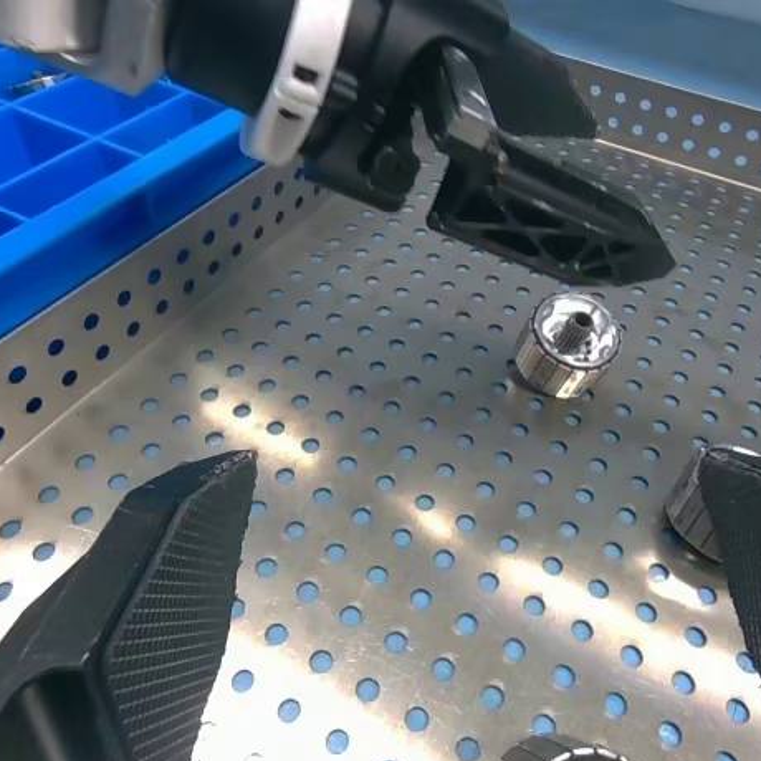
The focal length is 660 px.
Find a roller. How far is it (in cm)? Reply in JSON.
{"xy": [569, 339], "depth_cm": 25.5}
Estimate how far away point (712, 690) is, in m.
0.195
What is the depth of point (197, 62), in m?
0.154
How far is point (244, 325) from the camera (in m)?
0.282
